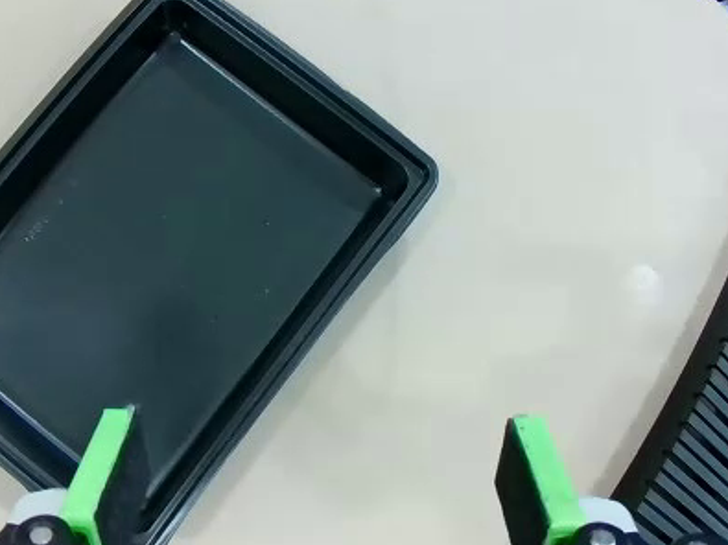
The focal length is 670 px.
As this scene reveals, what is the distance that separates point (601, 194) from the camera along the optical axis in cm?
30.5

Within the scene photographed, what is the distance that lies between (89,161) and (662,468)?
28.4 centimetres

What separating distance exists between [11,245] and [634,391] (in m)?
0.287

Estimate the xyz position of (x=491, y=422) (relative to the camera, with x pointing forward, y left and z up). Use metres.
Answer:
(0.279, -0.056, -0.066)

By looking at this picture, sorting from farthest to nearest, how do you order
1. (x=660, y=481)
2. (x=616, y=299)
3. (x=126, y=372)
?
(x=616, y=299), (x=660, y=481), (x=126, y=372)

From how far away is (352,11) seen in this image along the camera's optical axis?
285mm

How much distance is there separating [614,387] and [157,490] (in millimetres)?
209

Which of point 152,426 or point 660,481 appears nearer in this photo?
point 152,426

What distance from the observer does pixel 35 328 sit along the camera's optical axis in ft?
0.778

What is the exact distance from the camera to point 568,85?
0.307 meters

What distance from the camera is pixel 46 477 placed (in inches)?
8.20

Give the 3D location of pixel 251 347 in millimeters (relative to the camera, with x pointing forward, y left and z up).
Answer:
(257, 44, -30)

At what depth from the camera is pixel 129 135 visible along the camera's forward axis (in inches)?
9.98

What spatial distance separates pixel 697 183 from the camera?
0.321 metres

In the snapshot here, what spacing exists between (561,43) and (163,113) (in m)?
0.197

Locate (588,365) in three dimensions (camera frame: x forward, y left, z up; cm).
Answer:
(29.4, -10.5, -4.4)

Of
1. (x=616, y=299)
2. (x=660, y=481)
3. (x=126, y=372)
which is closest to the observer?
(x=126, y=372)

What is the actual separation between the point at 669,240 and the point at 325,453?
0.200m

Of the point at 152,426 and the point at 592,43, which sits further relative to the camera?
the point at 592,43

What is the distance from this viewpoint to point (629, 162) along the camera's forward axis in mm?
311

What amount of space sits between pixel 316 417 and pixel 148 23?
0.172 meters

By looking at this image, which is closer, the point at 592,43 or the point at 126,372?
the point at 126,372

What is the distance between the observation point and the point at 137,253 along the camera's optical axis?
25.0 centimetres
